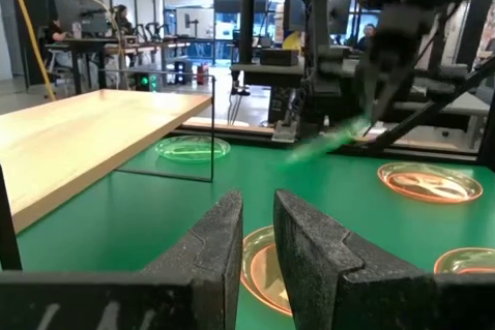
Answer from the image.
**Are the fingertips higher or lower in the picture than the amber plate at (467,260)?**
Higher

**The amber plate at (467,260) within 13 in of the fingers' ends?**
No

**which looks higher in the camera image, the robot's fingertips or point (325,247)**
The robot's fingertips

